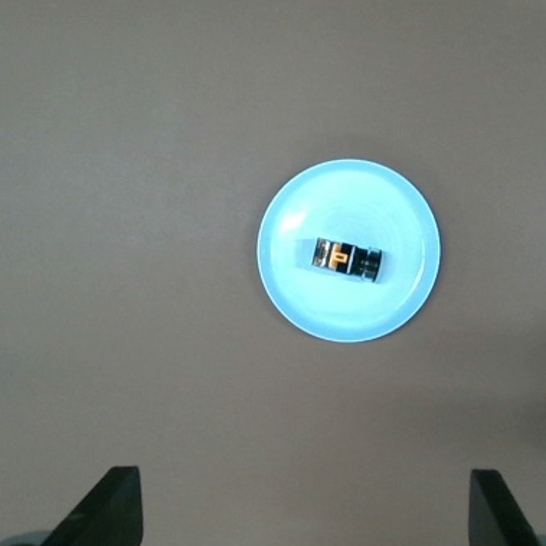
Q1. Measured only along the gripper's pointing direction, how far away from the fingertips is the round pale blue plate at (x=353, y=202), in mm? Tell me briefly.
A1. About 426 mm.

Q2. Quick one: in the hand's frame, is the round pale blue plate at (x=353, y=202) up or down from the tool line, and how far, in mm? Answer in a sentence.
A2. You'd move 114 mm up.

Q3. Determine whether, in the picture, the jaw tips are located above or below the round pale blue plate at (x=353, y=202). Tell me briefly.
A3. The jaw tips appear below the round pale blue plate at (x=353, y=202) in the picture.

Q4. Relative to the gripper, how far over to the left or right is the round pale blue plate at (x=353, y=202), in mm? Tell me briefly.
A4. 23 mm right, more or less.

